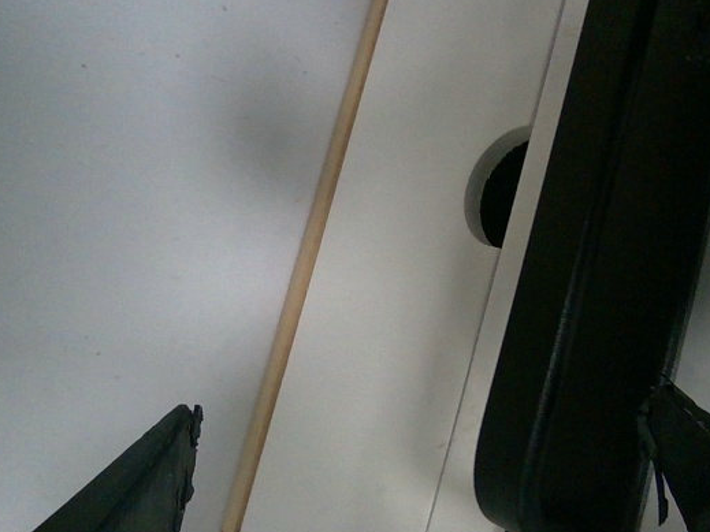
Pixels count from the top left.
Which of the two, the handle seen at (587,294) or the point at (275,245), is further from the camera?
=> The point at (275,245) lies farther out.
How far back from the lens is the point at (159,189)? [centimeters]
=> 23.2cm, roughly.
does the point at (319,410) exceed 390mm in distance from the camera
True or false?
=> false
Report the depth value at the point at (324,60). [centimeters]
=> It's about 27.7cm away.
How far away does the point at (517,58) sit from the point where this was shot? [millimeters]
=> Looks like 181mm.
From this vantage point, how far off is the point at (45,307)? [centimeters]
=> Looks like 20.8cm.
